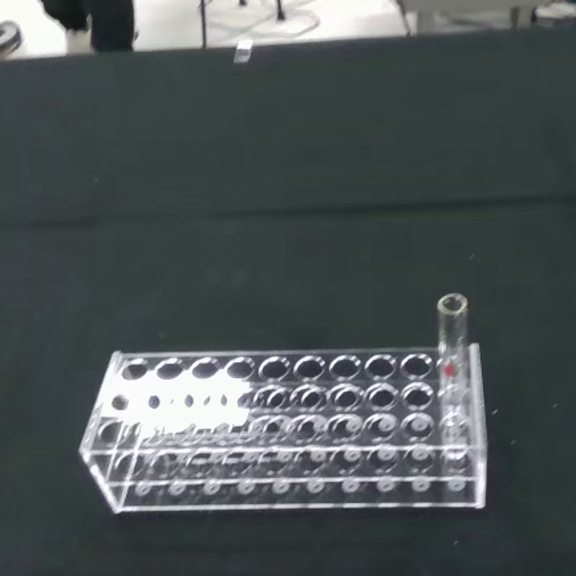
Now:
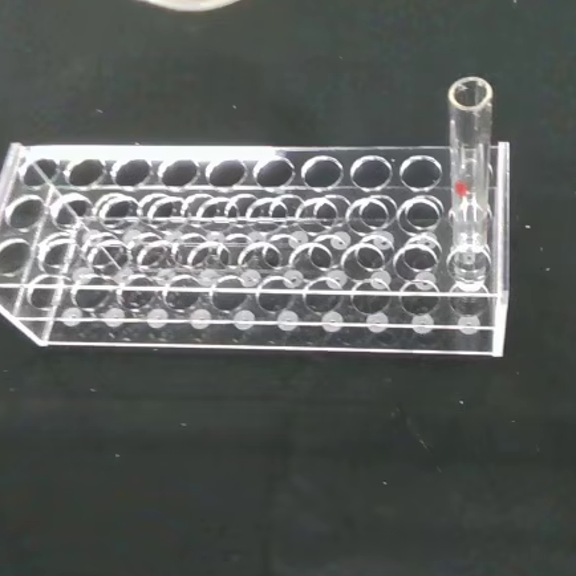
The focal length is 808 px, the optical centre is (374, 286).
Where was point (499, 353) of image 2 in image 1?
[482, 504]
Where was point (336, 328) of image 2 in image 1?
[353, 486]
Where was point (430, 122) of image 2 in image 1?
[417, 336]
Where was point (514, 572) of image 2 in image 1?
out of view
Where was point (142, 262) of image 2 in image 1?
[205, 437]
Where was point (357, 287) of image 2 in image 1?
[371, 454]
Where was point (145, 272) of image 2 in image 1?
[207, 447]
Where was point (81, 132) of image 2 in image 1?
[148, 349]
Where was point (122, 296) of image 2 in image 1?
[188, 467]
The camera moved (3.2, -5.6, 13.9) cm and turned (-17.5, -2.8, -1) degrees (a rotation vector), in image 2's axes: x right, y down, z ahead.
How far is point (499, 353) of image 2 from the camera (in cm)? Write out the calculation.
Match in image 1: (482, 504)
Lens distortion: small
Without the rotation = (482, 504) rotated by (17.5, 2.8, 1) degrees = (517, 255)
Disparity in y = 255 - 353 = -98 px
Pixels from centre = 255 - 286 = -31 px
Depth = (focal length * move down - pixels from centre * move ahead) / disparity = (808 * (-5.6) - (-31) * 13.9) / (-98) = (-4524.8 - (-430.9)) / (-98) = -4093.9 / (-98) = 41.8 cm
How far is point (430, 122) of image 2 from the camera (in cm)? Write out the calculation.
Match in image 1: (417, 336)
Lens distortion: small
Without the rotation = (417, 336) rotated by (17.5, 2.8, 1) degrees = (460, 86)
Disparity in y = 86 - 122 = -36 px
Pixels from centre = 86 - 286 = -200 px
Depth = (focal length * move down - pixels from centre * move ahead) / disparity = (808 * (-5.6) - (-200) * 13.9) / (-36) = (-4524.8 - (-2780)) / (-36) = -1744.8 / (-36) = 48.5 cm
